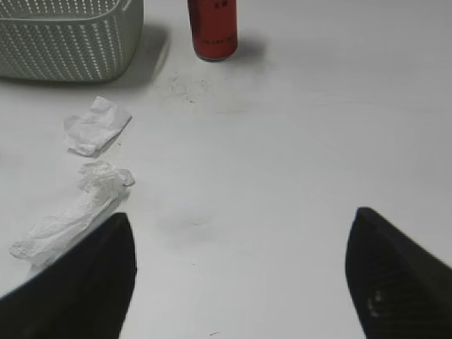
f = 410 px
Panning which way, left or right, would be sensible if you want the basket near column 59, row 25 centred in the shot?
left
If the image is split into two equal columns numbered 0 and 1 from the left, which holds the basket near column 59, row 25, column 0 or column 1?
column 0
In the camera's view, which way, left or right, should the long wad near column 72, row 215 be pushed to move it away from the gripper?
left
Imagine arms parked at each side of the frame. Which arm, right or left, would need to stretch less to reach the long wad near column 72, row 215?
left
